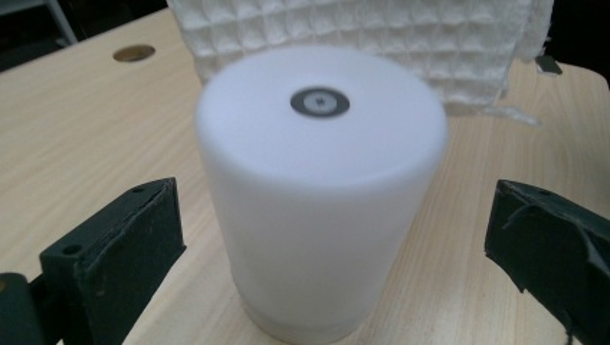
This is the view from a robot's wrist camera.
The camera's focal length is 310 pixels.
The difference in camera distance, point (170,186) minus point (566,236), is 2.3 cm.
Comparing point (498,212) and point (121,174), the smaller distance from the camera belongs to point (498,212).
Looking through the camera, point (78,82) is about 33.4 cm away.
Measured from the camera, point (36,268) is 18.7 cm away.
